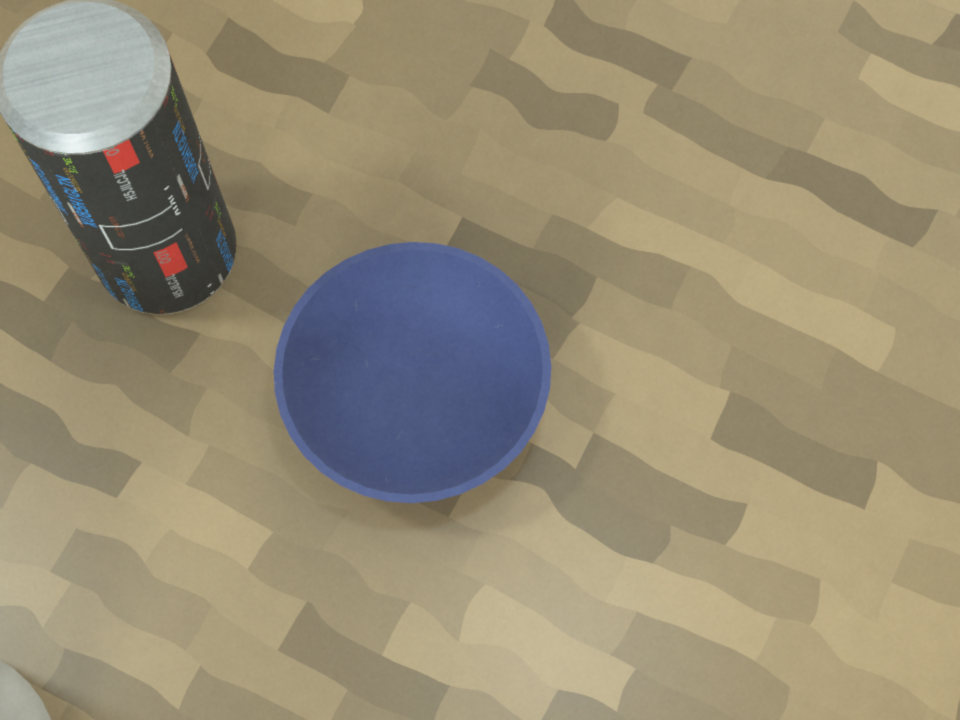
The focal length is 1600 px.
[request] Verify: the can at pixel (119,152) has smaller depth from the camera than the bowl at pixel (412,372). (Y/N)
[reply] Y
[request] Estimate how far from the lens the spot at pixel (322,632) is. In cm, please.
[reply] 54.9 cm
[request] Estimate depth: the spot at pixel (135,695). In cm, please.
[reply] 54.2 cm
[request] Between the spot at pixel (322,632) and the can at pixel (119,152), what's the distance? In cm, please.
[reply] 18.0 cm
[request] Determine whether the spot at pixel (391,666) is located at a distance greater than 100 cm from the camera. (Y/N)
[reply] N
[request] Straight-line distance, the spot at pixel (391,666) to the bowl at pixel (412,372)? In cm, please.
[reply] 10.5 cm
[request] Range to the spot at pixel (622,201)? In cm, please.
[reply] 60.5 cm
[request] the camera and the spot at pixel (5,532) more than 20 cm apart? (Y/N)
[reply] Y
